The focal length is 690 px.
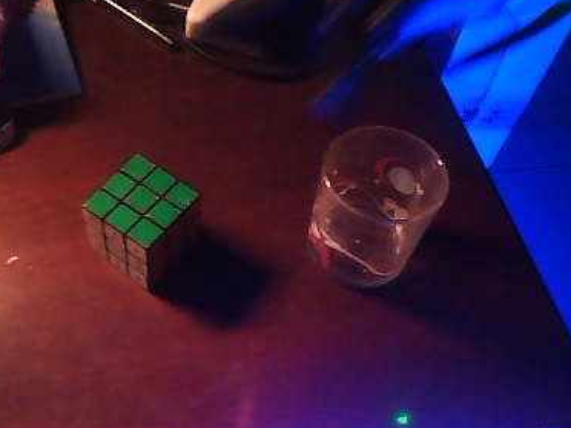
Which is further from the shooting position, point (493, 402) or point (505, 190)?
point (505, 190)

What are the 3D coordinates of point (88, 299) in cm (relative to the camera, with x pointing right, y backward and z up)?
(-13.8, -47.6, -6.0)

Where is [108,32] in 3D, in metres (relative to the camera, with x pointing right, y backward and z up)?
(-0.161, -0.627, 0.165)

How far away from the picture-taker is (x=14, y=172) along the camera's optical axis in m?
0.529

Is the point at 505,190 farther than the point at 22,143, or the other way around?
the point at 505,190

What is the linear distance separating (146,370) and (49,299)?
8.7 centimetres

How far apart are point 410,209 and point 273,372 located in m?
0.142

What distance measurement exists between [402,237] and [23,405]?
0.266 metres

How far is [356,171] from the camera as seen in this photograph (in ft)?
1.592

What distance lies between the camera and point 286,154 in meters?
0.570

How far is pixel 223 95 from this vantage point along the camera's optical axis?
0.598 meters

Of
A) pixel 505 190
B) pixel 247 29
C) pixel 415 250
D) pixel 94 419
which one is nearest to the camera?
pixel 247 29

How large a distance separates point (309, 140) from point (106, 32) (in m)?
0.215

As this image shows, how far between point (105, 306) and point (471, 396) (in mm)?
253

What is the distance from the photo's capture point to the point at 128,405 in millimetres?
439

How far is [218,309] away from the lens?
1.590 ft

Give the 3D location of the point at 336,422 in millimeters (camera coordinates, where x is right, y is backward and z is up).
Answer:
(33, -450, -134)

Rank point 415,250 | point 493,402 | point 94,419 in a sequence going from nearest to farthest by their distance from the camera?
point 94,419
point 493,402
point 415,250

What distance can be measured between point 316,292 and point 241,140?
0.149 metres

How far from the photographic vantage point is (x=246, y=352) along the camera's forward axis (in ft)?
1.540

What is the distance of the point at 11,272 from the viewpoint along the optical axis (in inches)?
18.95

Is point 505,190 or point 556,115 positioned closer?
point 505,190

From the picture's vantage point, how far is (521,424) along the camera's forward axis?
46.4 cm
